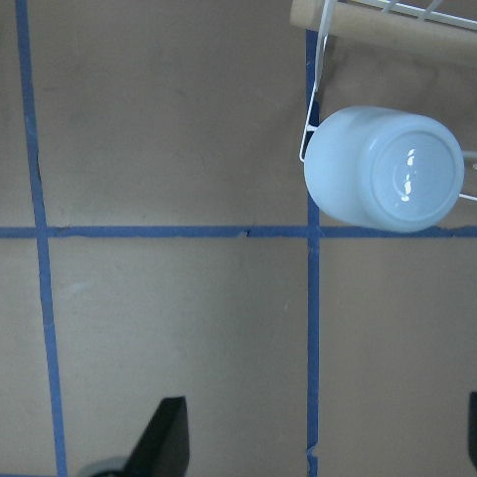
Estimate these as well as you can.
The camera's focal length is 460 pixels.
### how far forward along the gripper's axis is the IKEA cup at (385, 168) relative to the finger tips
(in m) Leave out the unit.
0.070

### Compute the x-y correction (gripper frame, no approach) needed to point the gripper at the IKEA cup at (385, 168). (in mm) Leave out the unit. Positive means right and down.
[33, -87]

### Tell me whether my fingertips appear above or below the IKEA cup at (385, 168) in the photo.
below

